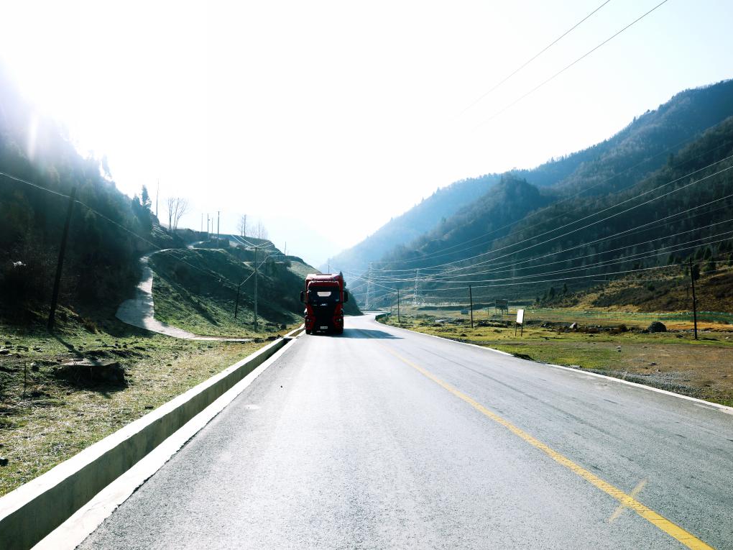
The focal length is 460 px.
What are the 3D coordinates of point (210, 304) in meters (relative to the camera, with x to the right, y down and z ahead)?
(-23.25, 4.39, 69.06)

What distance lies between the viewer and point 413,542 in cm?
304

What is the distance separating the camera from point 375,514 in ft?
11.5

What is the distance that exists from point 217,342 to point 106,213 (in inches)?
1961

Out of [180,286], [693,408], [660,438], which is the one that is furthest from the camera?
[180,286]

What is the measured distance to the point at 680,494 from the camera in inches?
155

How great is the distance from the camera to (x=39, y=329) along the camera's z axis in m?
26.4

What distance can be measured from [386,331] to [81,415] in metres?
41.2

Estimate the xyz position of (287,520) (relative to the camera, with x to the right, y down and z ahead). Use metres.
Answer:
(-0.58, 1.81, 3.43)

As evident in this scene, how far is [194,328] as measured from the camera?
47.6 meters

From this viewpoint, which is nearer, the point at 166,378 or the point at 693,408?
the point at 693,408

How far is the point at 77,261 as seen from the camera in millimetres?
49249

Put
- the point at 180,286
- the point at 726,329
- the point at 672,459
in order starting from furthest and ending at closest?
1. the point at 180,286
2. the point at 726,329
3. the point at 672,459

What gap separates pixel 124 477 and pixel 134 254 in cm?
7472

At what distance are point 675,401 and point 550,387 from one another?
93.6 inches

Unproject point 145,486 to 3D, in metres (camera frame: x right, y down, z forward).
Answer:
(-1.95, 1.86, 4.09)

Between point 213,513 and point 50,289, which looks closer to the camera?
point 213,513

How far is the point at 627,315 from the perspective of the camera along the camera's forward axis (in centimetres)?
7938

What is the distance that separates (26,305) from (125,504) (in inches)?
1271

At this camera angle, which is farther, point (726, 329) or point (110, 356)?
point (726, 329)

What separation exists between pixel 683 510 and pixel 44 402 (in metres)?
8.23

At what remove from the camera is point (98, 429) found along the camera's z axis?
19.0 feet

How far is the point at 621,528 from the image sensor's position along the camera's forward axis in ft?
10.7
